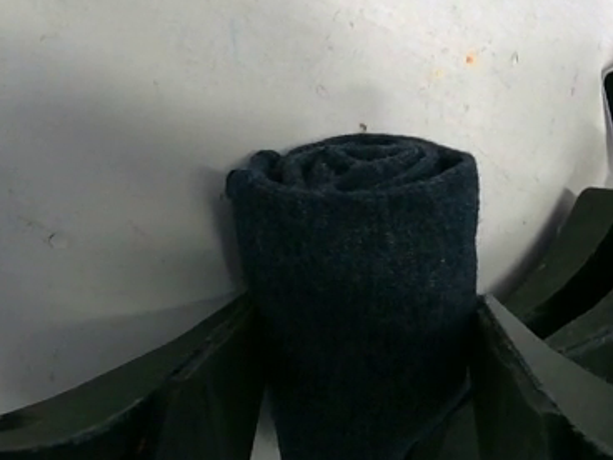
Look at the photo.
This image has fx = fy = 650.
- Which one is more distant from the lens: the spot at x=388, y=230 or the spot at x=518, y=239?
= spot at x=518, y=239
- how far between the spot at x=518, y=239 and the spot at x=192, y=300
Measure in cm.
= 12.1
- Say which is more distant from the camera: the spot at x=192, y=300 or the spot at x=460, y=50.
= spot at x=460, y=50
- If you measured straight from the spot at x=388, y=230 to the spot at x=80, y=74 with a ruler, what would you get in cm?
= 6.1
